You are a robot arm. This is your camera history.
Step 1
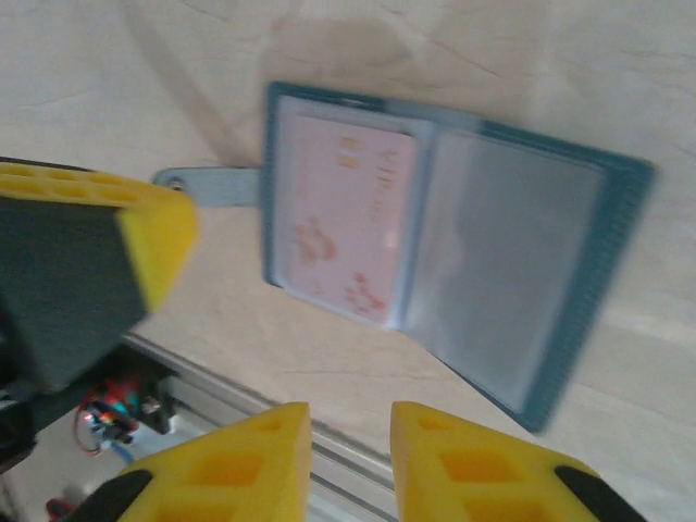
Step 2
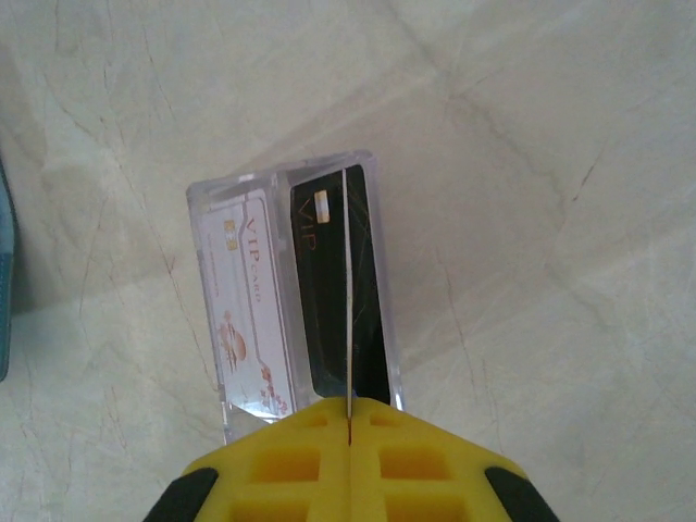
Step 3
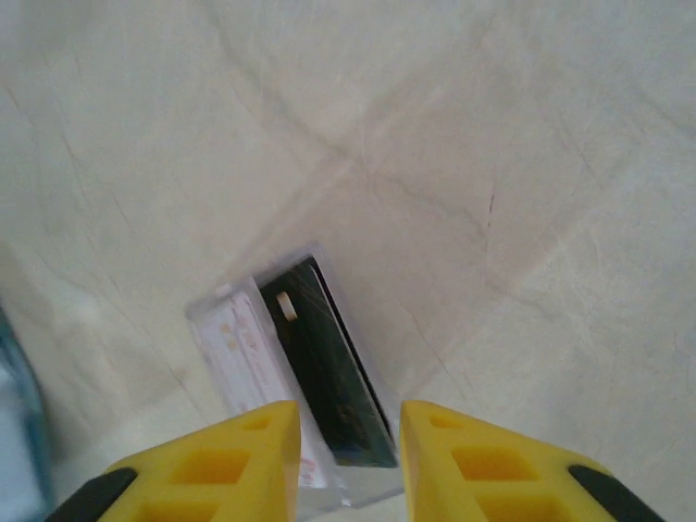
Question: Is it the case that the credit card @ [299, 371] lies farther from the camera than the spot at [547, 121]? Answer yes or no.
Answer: No

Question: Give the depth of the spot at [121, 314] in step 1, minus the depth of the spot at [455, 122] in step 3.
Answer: -4 in

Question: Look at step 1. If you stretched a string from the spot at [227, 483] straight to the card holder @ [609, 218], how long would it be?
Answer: 5 in

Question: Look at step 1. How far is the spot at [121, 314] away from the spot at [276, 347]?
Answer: 5 in

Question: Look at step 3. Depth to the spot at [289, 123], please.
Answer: 9 in

